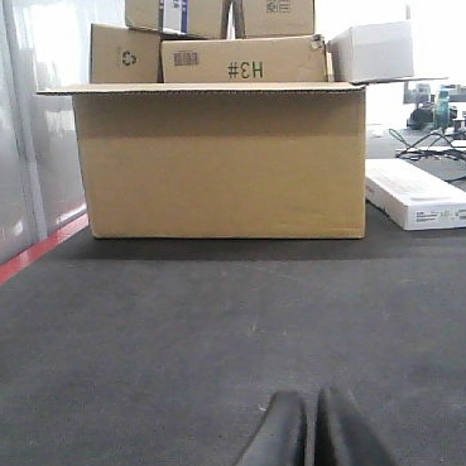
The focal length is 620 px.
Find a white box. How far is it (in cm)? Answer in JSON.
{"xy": [419, 201], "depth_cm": 108.1}
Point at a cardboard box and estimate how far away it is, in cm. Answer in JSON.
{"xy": [186, 161], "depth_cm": 97.6}
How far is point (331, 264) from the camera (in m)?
0.89
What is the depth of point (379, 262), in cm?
89.2
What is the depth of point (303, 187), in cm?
98.8
